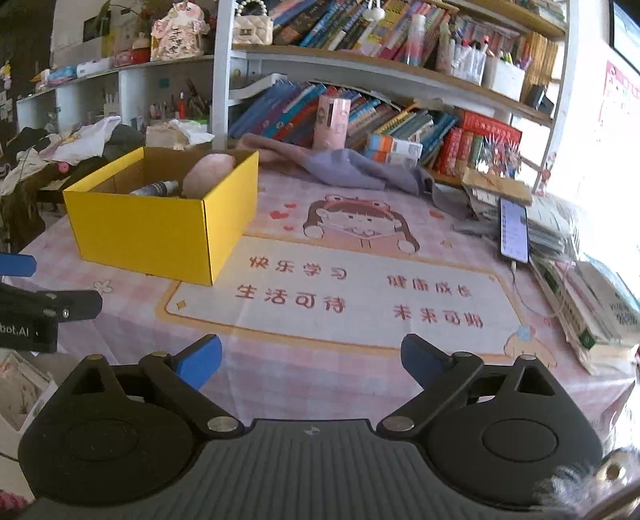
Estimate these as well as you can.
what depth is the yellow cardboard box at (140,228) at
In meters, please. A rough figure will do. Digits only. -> 0.32
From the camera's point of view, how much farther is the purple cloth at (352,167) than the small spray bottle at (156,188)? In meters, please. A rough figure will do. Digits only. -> 0.24
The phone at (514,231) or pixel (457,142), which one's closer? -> phone at (514,231)
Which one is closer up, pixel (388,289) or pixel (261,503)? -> pixel (261,503)
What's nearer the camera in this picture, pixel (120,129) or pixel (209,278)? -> pixel (209,278)
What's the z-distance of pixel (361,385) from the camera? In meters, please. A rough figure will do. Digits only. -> 0.29
